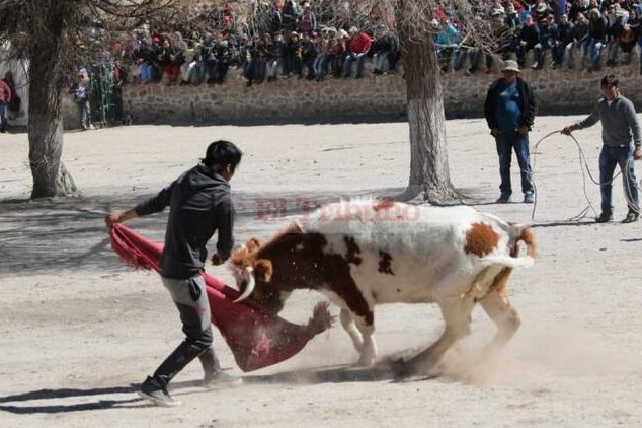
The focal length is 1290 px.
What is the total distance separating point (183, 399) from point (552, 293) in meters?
4.49

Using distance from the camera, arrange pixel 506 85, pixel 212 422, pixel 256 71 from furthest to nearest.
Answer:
pixel 256 71, pixel 506 85, pixel 212 422

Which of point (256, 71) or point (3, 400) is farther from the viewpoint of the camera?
point (256, 71)

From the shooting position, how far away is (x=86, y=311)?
40.7 ft

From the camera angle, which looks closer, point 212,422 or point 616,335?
point 212,422

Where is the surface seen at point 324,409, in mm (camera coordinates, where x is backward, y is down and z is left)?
(-8271, 1246, -23)

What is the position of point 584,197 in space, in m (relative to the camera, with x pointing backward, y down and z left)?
(-18.04, -0.23, -3.69)

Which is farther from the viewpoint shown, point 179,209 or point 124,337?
point 124,337

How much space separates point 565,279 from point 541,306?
1.31 metres

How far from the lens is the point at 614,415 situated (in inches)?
303

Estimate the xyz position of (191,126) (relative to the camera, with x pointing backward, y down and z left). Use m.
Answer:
(-33.82, -2.29, 3.38)

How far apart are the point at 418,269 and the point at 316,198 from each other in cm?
1038

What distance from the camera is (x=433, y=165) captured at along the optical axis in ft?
61.4

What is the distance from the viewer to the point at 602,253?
45.9 ft

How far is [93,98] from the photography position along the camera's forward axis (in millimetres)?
35894

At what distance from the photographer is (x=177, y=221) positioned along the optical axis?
8.50m

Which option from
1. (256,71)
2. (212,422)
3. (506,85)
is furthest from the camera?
(256,71)

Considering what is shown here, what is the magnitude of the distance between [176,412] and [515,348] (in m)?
2.81

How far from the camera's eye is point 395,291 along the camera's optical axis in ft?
30.3

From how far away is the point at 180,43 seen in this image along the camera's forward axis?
78.5 feet

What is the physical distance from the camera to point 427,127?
1878 cm

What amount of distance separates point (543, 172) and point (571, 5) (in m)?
8.79

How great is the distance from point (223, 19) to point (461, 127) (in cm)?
643
